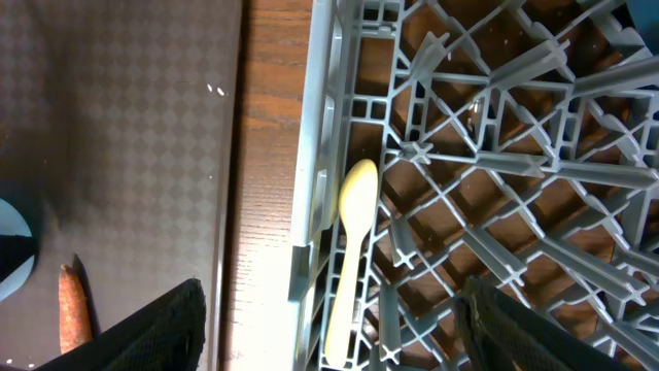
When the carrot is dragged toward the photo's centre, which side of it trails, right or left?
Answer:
left
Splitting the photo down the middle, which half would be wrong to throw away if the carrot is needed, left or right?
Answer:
left
